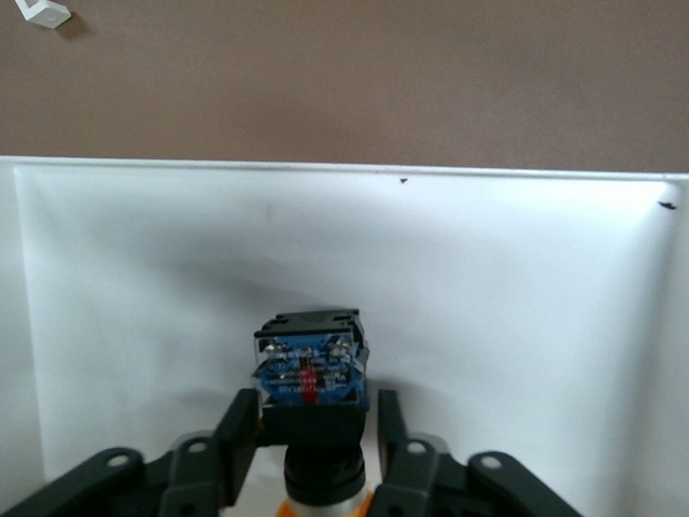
[INFO] the yellow button at 310,377 depth from viewpoint: 14.5 cm
[INFO] lens-to-spot at pixel 631,441 distance: 22.0 cm
[INFO] depth of the spot at pixel 168,89: 36.3 cm
